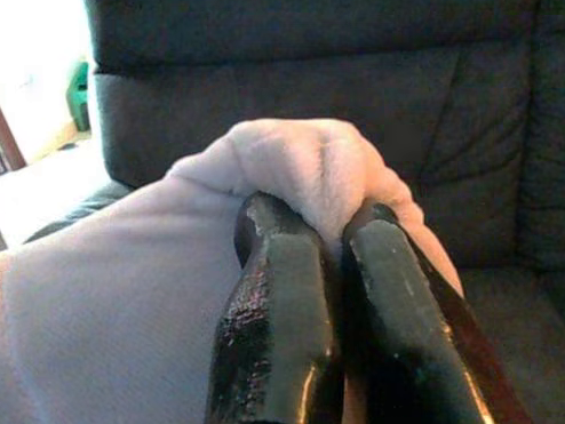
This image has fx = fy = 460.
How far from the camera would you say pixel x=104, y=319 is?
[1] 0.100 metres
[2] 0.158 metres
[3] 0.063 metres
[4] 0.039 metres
[1]
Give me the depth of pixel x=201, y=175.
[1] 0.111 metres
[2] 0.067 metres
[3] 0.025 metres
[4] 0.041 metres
[1]
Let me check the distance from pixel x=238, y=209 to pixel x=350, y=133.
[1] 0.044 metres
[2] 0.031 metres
[2]
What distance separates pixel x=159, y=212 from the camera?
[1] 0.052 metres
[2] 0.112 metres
[2]
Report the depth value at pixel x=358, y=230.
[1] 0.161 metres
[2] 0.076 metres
[2]
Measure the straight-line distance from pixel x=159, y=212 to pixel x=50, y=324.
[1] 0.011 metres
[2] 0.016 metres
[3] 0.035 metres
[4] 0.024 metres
[3]
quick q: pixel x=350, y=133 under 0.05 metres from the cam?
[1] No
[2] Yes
[1]
